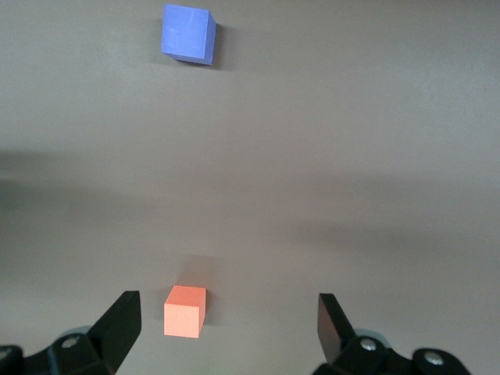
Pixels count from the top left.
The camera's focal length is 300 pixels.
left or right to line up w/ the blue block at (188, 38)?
left

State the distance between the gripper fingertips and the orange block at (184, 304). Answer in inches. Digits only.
15.4

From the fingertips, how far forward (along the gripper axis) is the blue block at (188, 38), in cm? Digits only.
25.8

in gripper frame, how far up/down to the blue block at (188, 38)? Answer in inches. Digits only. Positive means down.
-9.0

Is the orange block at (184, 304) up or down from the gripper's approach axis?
down

